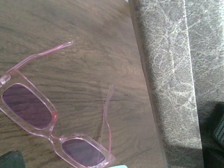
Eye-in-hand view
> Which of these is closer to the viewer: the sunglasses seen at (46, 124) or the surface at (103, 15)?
The sunglasses seen at (46, 124).
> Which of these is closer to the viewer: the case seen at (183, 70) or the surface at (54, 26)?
The case seen at (183, 70).
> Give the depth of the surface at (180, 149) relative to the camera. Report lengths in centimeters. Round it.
Approx. 9 centimeters.
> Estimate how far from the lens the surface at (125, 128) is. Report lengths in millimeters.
Approx. 338 millimeters.
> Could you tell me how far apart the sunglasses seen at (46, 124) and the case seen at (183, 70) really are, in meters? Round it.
Approx. 0.18 meters.
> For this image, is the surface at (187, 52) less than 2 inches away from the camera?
No.
